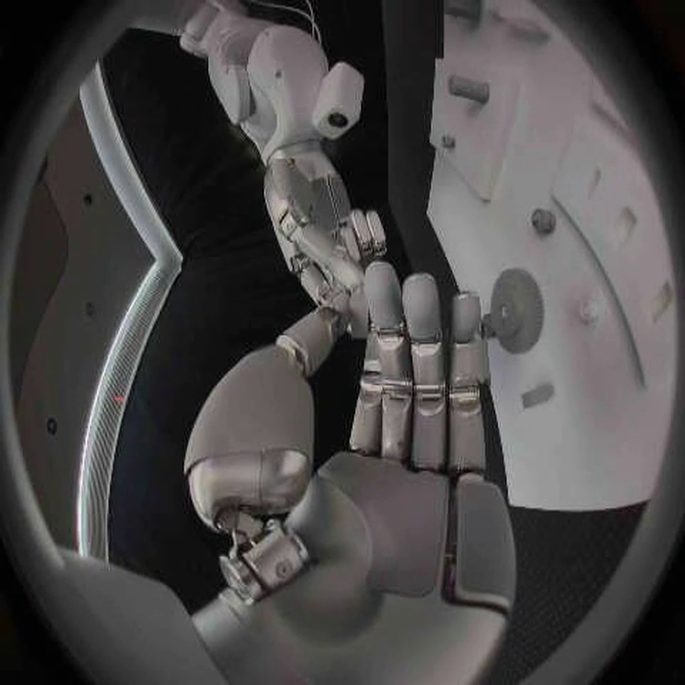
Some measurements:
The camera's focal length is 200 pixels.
Less than 300 millimetres between the lens and the gear near x=514, y=303? Answer in JSON. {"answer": true}
Range to the surface at x=507, y=276? I need it in mm. Answer in JSON. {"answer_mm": 134}
Is the separation between the surface at x=504, y=220 and the camera under 50 millimetres? Answer in JSON. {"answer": false}
